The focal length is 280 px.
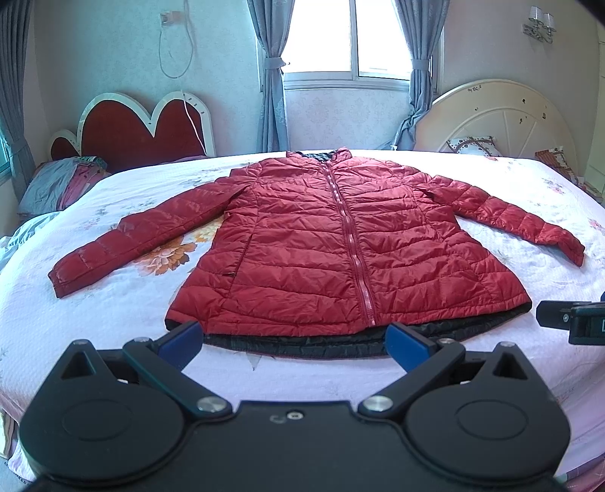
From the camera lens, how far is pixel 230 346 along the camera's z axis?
0.309 m

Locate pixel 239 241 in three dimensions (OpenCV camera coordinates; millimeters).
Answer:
(-91, -27, 462)

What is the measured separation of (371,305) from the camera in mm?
321

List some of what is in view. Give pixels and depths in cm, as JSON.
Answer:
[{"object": "red quilted puffer jacket", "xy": [321, 234], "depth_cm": 45.7}, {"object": "red heart-shaped headboard", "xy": [143, 128], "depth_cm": 155.6}, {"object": "cream round headboard", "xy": [499, 117], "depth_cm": 145.6}]

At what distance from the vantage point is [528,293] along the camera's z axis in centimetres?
34.1

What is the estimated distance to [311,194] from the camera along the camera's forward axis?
585mm

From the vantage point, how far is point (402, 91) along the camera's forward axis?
1.516 metres

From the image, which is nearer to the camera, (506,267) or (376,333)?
(376,333)

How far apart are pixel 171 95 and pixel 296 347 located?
5.877 feet

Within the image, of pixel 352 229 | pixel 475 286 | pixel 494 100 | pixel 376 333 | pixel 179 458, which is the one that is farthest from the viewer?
pixel 494 100

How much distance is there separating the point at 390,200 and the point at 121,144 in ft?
6.173

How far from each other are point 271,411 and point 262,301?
0.938ft

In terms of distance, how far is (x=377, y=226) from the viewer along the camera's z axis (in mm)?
480

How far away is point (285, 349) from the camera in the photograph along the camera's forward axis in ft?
0.988

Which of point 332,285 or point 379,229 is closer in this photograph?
point 332,285

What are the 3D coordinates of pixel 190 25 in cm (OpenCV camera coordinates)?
(-64.7, -143.9, 121.4)

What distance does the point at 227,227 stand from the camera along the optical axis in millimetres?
497

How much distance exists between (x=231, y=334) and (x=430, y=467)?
0.293 metres
